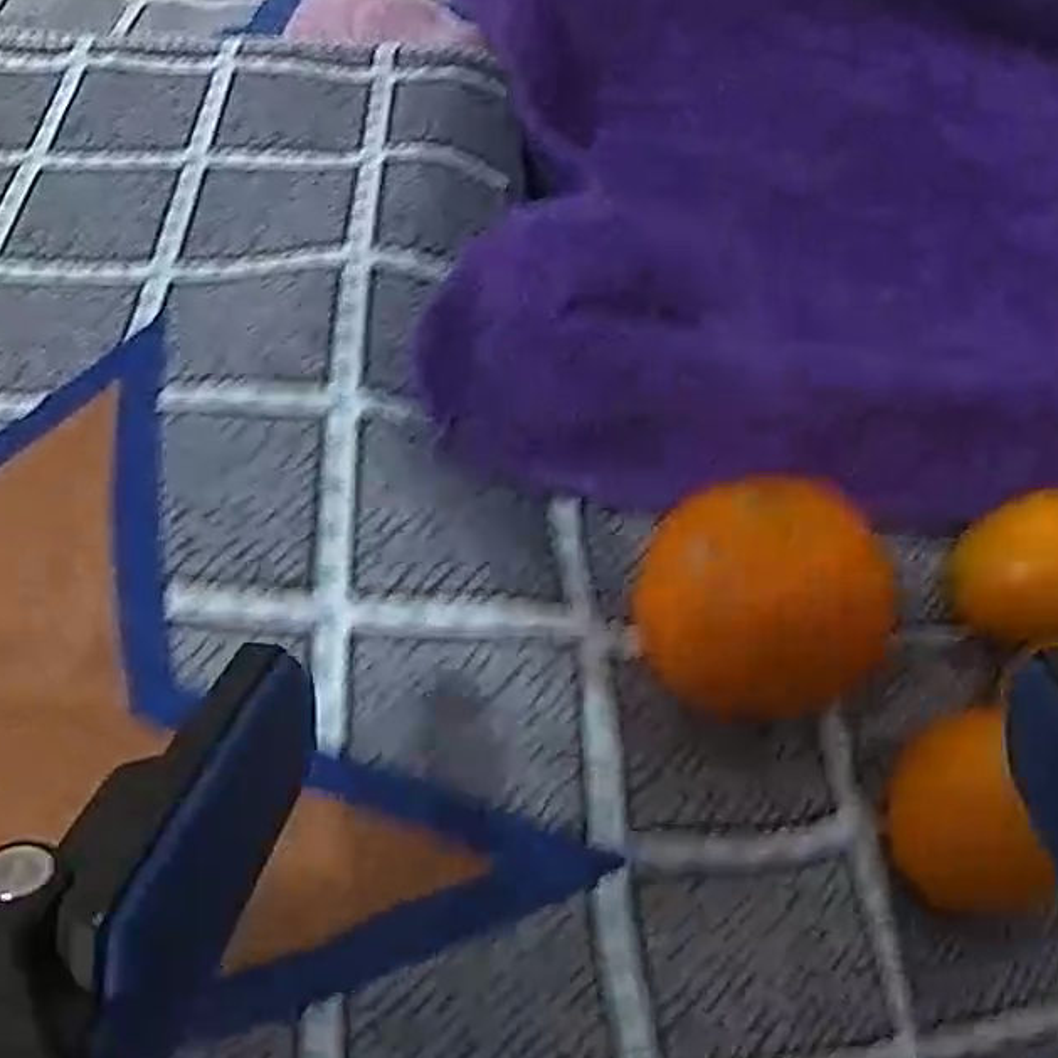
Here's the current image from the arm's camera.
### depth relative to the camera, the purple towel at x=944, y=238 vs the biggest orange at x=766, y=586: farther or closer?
farther

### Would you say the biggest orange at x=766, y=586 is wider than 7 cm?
no

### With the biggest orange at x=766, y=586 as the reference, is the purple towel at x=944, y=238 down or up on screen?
up

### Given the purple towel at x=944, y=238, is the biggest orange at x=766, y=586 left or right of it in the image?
left

